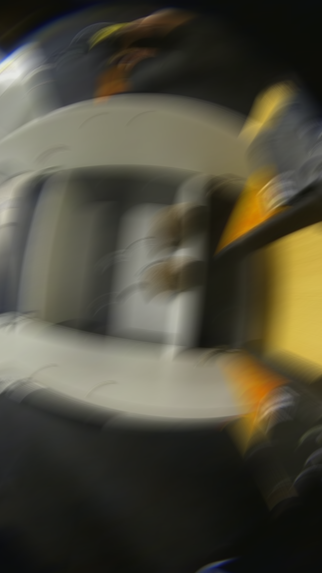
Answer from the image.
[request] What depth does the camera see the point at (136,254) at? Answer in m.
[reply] 0.690
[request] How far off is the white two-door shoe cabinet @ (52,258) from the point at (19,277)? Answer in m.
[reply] 0.198
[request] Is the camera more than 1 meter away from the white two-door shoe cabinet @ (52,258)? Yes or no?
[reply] No.
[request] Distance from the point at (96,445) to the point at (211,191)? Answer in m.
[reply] 1.106
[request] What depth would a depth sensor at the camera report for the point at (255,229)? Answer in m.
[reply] 0.105
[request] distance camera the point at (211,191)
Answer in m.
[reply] 0.502
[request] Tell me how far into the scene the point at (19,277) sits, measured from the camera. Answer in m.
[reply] 0.507
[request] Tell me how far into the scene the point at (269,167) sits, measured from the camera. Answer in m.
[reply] 0.068
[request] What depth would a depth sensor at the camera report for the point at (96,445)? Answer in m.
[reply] 0.602
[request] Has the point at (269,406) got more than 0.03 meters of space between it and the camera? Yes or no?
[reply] Yes.
